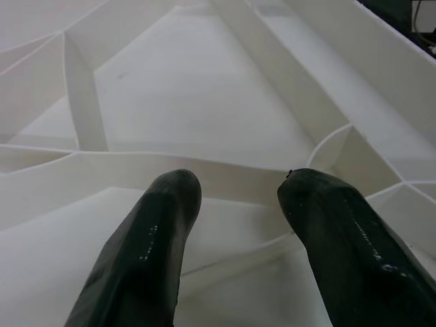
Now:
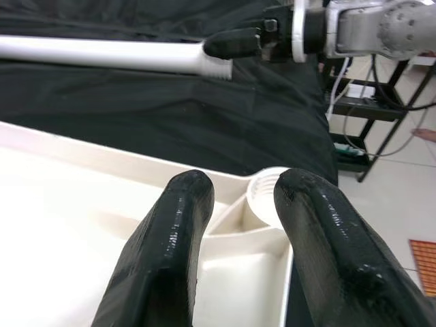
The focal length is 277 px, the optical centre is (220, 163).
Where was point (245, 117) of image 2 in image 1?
out of view
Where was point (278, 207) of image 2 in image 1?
on the gripper
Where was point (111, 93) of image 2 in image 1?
out of view
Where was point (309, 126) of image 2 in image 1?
out of view
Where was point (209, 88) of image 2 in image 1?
out of view
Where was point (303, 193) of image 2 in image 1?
on the gripper
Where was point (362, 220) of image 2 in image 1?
on the gripper
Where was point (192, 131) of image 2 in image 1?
out of view
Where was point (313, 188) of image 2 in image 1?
on the gripper
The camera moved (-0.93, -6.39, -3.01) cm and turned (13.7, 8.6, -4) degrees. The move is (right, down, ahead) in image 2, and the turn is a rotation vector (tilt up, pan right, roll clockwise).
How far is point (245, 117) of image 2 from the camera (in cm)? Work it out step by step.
Match in image 1: out of view, so can't triangulate
Depth ≈ 32.2 cm
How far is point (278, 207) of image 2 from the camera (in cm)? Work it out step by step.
Match in image 1: it moves with the camera, so can't triangulate
Depth ≈ 10.1 cm
